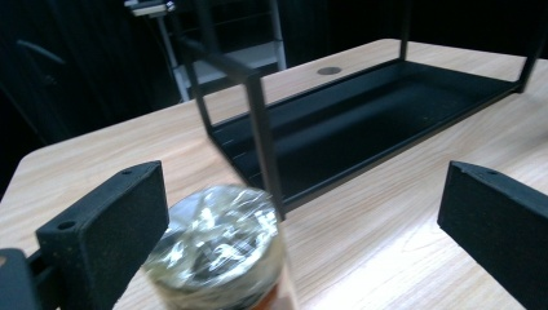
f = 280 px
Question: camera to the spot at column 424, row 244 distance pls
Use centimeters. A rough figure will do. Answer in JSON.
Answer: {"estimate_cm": 17}

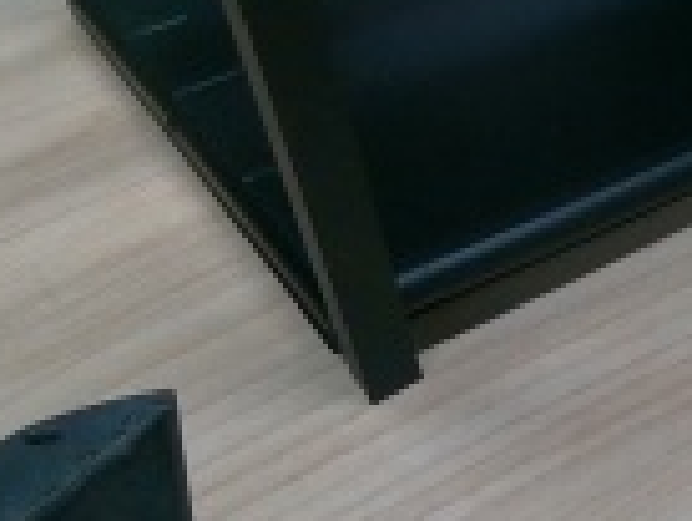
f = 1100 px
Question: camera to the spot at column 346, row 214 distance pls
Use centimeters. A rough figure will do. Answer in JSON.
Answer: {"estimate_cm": 14}

